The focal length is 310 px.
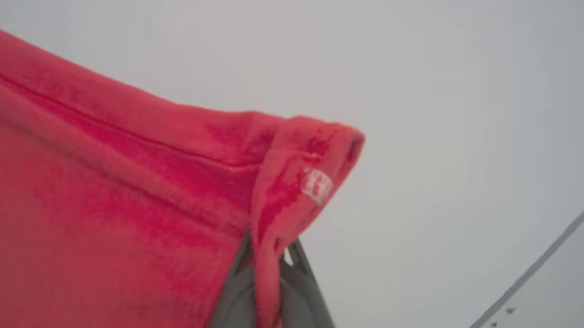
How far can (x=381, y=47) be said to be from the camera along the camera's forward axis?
34.6 centimetres

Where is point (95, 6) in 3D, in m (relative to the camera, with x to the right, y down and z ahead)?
(-0.225, -0.182, 0.337)

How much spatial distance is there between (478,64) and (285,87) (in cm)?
21.9

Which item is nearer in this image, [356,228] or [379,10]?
[379,10]

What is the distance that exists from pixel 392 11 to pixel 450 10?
67mm

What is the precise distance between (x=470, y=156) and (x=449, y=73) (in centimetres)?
9.8

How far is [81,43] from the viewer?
35.6 cm

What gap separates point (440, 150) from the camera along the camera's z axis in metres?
0.37

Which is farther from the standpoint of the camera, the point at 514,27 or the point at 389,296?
the point at 389,296

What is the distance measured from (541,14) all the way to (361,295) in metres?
0.43

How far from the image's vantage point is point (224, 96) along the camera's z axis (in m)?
0.37

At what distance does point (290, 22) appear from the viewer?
33.1 centimetres

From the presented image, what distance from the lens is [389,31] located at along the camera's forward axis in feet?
1.17

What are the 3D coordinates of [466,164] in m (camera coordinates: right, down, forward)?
(0.203, 0.001, 0.382)

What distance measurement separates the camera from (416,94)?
0.35 metres

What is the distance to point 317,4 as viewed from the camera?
0.34 m

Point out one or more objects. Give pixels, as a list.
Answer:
- garment [52,211]
- small white tag [316,183]

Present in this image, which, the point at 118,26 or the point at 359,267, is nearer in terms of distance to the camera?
the point at 118,26
